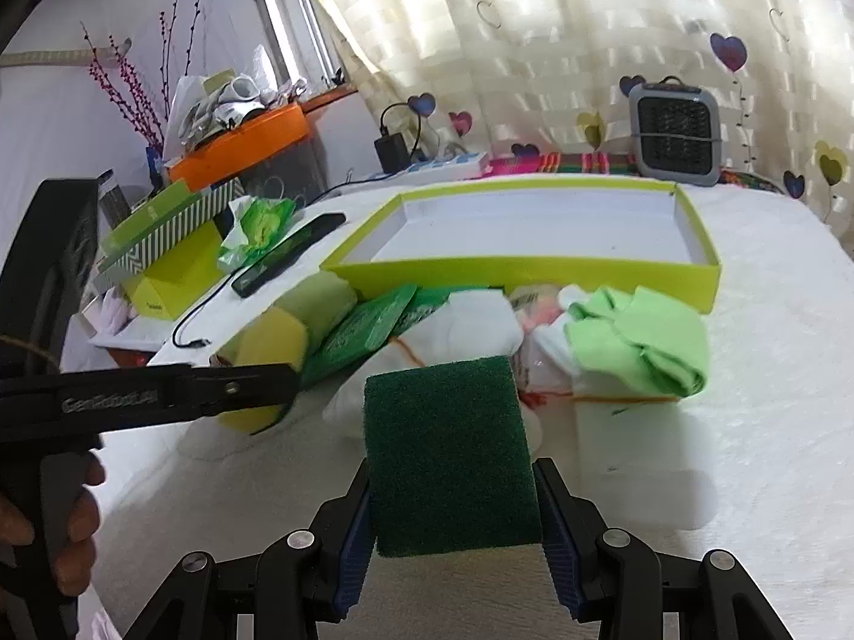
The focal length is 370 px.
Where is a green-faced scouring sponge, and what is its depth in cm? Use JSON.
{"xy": [451, 452], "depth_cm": 9.7}
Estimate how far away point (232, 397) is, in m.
0.13
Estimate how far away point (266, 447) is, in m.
0.19
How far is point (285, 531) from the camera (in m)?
0.15
